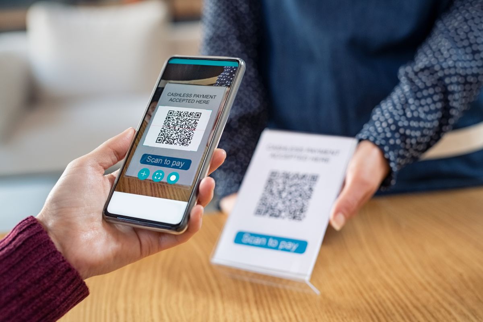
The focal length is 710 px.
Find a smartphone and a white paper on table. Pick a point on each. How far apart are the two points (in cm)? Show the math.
Smartphone: at (174, 143), depth ~ 67.6 cm
White paper on table: at (292, 197), depth ~ 76.4 cm
Offset in the image plane ~ 13.2 cm
Depth offset = 76.4 - 67.6 = 8.8 cm
Straight-line distance = sqrt(offset in the image plane**2 + depth offset**2) = sqrt(13.2**2 + 8.8**2) = 15.9 cm
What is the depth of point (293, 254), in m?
0.711
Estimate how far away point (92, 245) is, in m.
0.631
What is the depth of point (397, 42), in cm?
87.8
